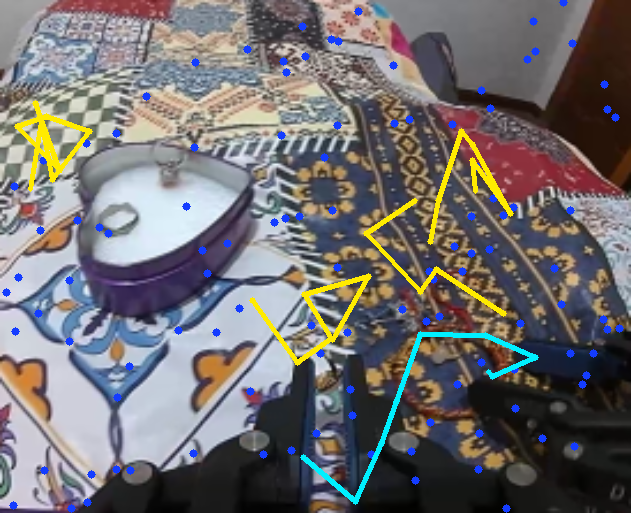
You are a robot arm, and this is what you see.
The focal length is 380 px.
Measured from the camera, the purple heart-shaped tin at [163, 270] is 15.5 cm away.
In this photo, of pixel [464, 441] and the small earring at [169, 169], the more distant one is the small earring at [169, 169].
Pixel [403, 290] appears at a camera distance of 20.7 cm.
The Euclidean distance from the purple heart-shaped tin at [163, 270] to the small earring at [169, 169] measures 7.6 cm.
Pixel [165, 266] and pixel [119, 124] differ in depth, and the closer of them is pixel [165, 266].
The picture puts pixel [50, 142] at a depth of 22.4 cm.
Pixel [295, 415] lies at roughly 8.6 cm from the camera.
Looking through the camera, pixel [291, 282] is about 19.4 cm away.
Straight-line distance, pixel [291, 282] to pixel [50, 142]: 21.4 cm.
